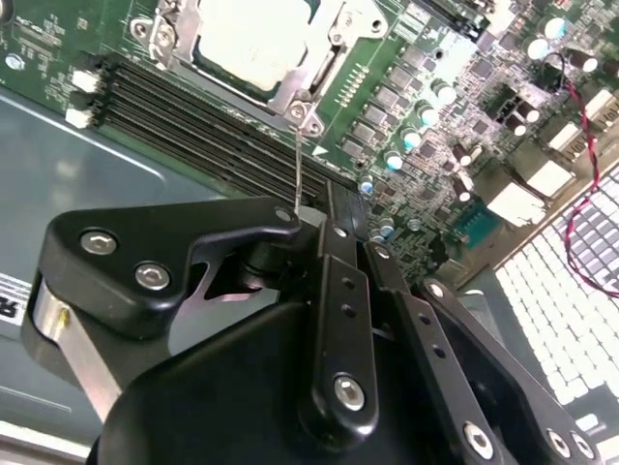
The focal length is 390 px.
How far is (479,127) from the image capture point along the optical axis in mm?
195

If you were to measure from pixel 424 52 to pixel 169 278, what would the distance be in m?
0.159

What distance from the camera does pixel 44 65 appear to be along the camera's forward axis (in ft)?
0.624

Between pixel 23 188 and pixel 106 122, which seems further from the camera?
pixel 106 122

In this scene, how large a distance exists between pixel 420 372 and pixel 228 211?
60 millimetres

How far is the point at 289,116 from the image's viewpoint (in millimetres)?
193

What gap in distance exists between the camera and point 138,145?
0.211 meters

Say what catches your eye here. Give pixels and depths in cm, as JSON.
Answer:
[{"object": "socketed cpu", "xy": [256, 39], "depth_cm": 17.1}]

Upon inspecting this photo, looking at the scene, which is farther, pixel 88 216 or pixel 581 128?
pixel 581 128

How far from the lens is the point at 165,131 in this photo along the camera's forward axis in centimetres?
20.5

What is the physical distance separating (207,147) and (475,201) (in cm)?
15.4

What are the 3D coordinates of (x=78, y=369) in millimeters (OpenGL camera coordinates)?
(-43, -26, -71)

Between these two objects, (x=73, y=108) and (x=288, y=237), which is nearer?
(x=288, y=237)

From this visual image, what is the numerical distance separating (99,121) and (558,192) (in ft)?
0.761

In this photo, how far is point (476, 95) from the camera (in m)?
0.187

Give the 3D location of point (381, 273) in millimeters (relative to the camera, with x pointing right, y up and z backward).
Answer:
(21, -12, -111)

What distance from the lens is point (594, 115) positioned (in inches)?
6.84

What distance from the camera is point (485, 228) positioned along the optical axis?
0.218m
